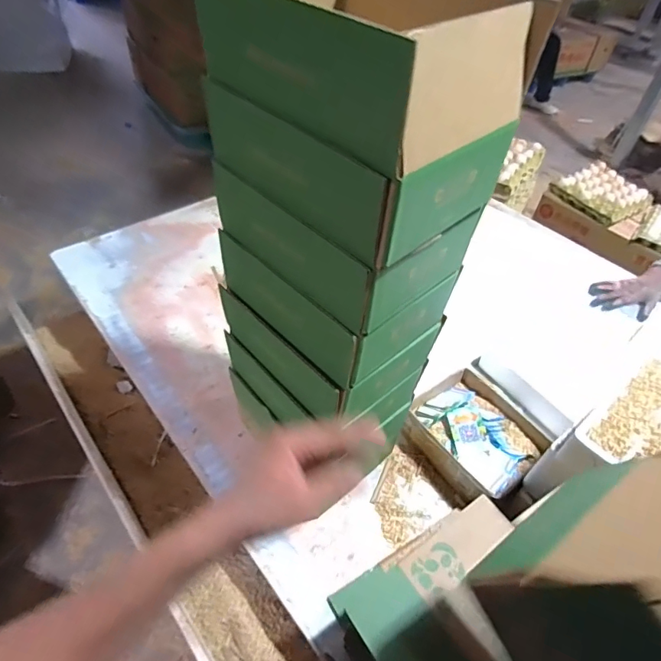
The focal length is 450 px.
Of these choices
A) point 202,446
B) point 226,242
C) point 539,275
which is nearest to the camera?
point 226,242

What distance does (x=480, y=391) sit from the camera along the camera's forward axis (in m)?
0.899

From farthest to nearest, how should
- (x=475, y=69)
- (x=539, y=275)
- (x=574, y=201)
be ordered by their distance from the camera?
(x=574, y=201) > (x=539, y=275) > (x=475, y=69)

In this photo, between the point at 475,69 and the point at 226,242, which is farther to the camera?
the point at 226,242

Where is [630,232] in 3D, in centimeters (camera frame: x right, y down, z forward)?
(107.2, -35.1, 161.3)

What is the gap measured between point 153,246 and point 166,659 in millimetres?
1099

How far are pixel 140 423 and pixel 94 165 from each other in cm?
173.3

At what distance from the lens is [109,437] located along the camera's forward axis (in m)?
0.975

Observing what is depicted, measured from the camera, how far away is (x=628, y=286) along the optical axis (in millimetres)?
1071

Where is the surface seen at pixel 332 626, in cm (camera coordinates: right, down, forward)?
(0.3, 44.0, 67.0)

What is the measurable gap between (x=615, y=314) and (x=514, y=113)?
83.4 centimetres

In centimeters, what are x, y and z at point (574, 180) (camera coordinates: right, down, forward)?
(93.2, -57.1, 172.4)

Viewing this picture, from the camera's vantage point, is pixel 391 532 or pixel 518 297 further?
pixel 518 297

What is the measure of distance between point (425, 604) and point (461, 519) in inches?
5.41

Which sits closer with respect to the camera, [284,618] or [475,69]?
[475,69]

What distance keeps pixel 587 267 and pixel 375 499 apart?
0.788m

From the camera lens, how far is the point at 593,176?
1751 millimetres

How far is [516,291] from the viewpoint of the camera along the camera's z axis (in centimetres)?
114.6

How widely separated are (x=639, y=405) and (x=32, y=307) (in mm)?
2323

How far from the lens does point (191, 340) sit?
3.335ft

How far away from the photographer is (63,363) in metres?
1.126

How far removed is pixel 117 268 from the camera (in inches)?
45.48

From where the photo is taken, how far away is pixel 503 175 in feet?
5.058
